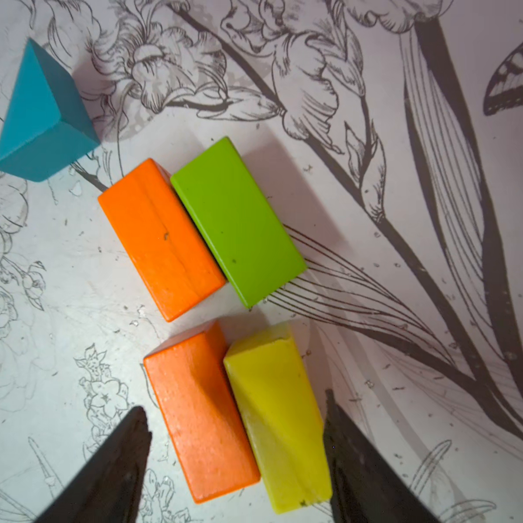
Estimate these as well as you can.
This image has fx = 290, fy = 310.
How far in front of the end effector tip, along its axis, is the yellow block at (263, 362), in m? approx. 0.028 metres
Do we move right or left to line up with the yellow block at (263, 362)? right
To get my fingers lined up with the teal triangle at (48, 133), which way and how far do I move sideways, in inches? 3.4 inches to the left
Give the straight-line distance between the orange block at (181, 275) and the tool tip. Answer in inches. approx. 2.2 inches
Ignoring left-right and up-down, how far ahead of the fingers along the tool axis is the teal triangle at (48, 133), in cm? approx. 8.0 centimetres
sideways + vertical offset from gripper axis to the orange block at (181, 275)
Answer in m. 0.023 metres to the left, 0.026 metres up
